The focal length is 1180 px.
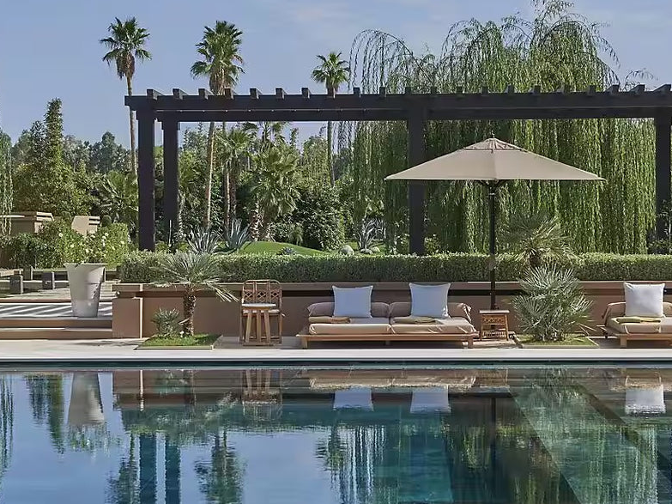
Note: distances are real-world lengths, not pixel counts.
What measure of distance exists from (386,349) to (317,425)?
5246mm

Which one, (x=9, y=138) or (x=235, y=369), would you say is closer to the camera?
(x=235, y=369)

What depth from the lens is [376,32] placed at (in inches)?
914

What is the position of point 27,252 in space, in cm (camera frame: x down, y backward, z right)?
(3, -3464, -909)

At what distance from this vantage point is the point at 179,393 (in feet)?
39.9

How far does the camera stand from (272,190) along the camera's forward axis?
53691 millimetres

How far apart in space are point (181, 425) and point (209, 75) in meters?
43.9

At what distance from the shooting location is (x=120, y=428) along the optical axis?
1019 centimetres

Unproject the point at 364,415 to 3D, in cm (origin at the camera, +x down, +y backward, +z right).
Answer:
(148, -1065, 26)

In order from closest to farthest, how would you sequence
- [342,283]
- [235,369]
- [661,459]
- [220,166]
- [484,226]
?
[661,459] → [235,369] → [342,283] → [484,226] → [220,166]

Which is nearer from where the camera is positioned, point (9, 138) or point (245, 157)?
point (9, 138)

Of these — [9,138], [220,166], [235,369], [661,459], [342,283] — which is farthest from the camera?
[220,166]

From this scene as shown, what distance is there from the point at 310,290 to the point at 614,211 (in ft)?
22.9

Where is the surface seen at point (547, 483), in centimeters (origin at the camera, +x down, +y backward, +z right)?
(157, -799, 143)

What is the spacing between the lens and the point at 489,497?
763 cm

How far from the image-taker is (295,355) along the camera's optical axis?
1460 centimetres

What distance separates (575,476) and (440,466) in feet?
3.22

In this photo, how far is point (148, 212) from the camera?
742 inches

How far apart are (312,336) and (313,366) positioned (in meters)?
1.40

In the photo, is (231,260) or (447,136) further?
(447,136)

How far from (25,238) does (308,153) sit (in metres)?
36.4

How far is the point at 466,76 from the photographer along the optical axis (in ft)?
71.5

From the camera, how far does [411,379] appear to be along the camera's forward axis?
13021mm
